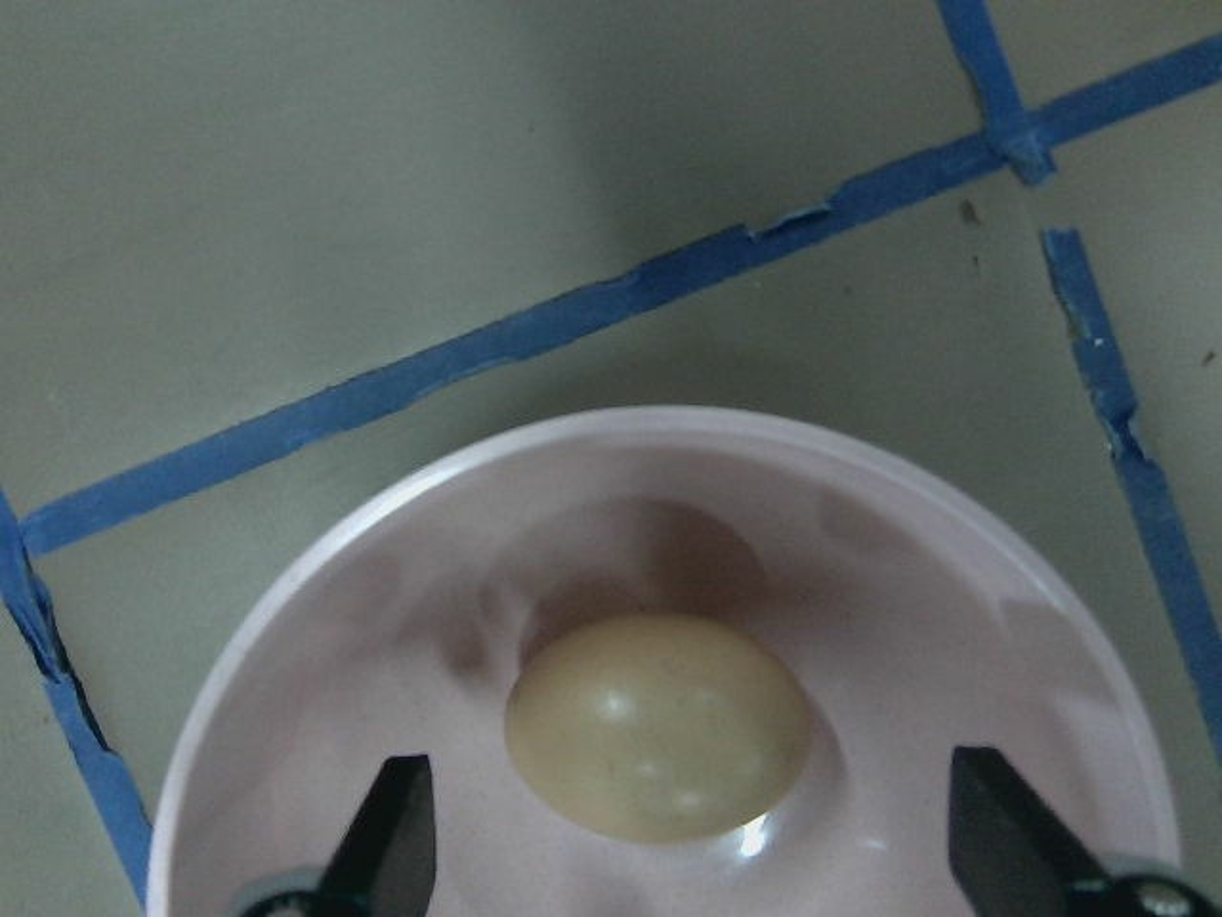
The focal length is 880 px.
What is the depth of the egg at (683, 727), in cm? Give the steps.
Real span ≈ 6.0 cm
Endpoints: (505, 727), (810, 727)
Span in pixels = 810 − 505 = 305 px
Distance = focal length × real span / span in pixels = 880 × 6.0 / 305 = 17.3 cm
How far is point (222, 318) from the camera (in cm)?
18.8
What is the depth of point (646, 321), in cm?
19.1
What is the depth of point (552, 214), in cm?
18.9
